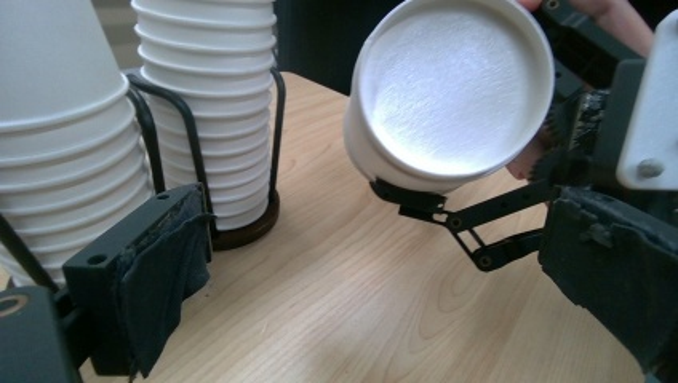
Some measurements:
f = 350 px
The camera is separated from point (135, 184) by 0.196 m.
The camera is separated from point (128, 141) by 0.185 m.
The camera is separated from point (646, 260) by 0.064 m.
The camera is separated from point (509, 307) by 0.269 m.
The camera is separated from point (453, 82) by 0.138 m.
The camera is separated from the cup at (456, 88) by 0.138 m.
